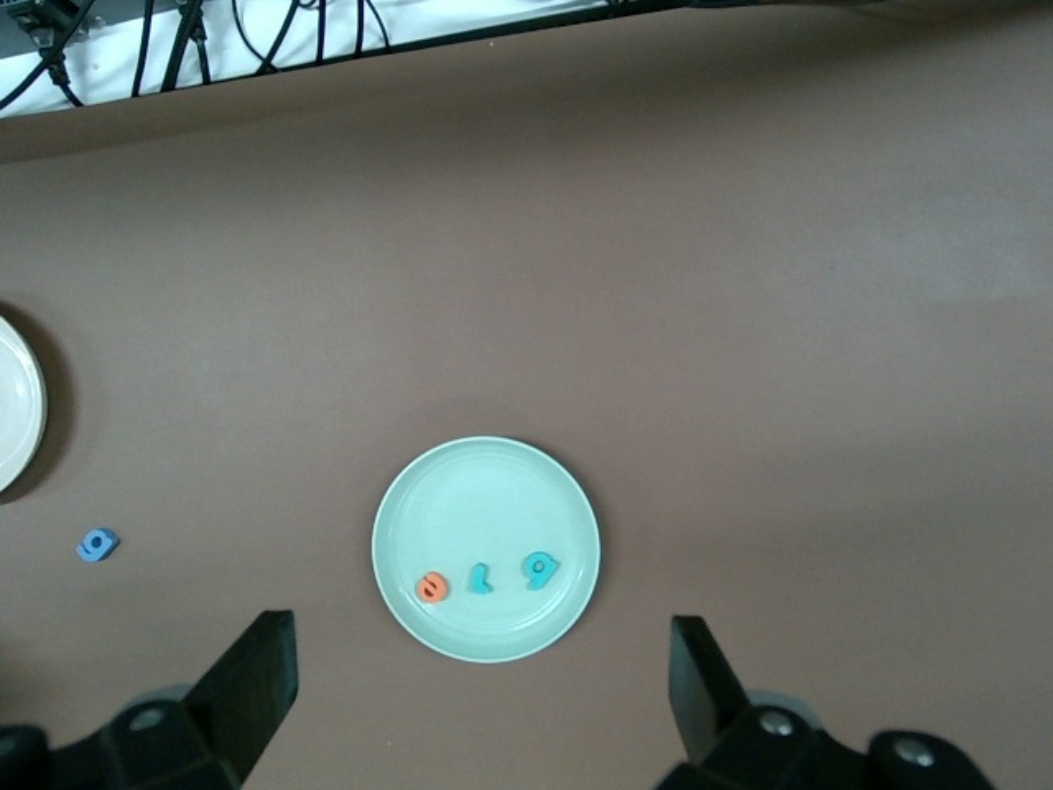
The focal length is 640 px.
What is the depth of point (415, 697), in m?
0.585
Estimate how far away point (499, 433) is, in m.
0.572
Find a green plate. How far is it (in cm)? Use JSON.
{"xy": [492, 484], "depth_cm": 57.0}
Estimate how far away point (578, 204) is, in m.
0.561
